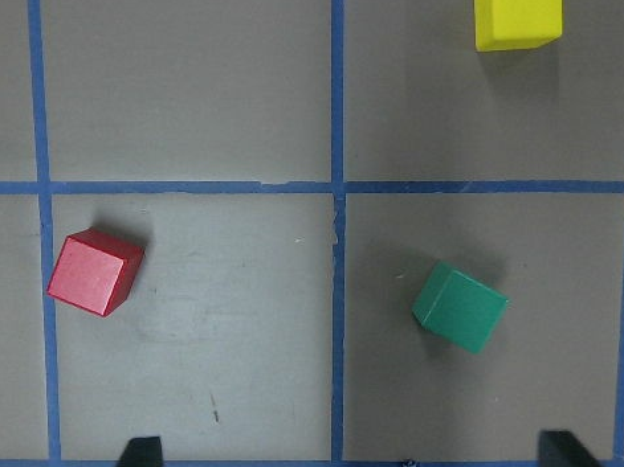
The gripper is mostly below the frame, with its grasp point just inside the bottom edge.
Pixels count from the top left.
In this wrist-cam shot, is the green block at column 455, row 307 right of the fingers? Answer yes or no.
Yes.

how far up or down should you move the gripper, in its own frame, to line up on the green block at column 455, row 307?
The up/down move of the end effector in its own frame that lines it up with the green block at column 455, row 307 is 3.6 centimetres down.

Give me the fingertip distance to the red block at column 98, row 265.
The gap between the jaw tips and the red block at column 98, row 265 is about 34.0 centimetres.

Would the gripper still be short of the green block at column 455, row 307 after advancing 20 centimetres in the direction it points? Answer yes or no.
Yes.

